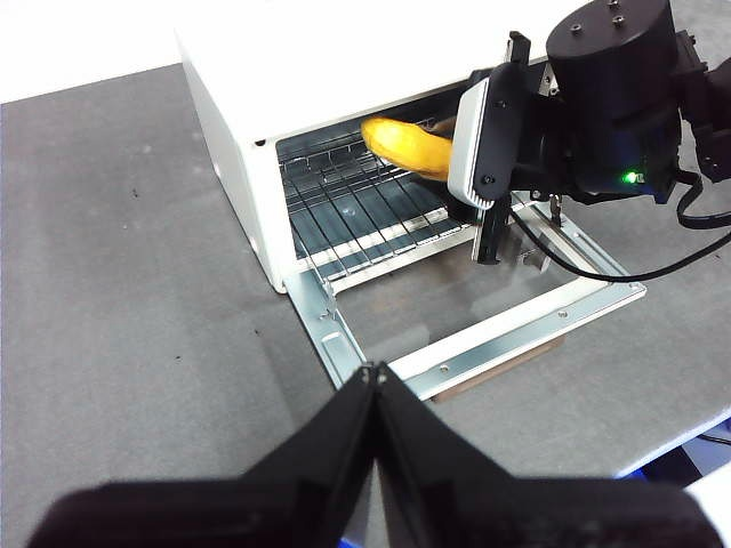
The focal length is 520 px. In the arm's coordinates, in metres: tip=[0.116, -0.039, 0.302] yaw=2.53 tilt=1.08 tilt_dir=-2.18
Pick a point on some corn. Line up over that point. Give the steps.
Corn: pixel (407, 143)
Spot straight below the gripper: below the image
Error right in the image ≈ 0.023 m
Error up in the image ≈ 0.257 m
Image right, in the arm's axes = (cos(yaw), sin(yaw)) = (cos(2.53), sin(2.53)) = (-0.819, 0.574)
Image up, in the arm's axes = (-sin(yaw), cos(yaw)) = (-0.574, -0.819)
Move = error right × image right + error up × image up = 0.023 × (-0.819, 0.574) + 0.257 × (-0.574, -0.819) = (-0.166, -0.197) m
Target = tip + move = (0.116, -0.039) + (-0.166, -0.197) = (-0.050, -0.236) m
Distance to move = √((-0.166)² + (-0.197)²) = 0.258 m
Lined up already (within 0.02 m)? 0.258 ≥ 0.02, so no
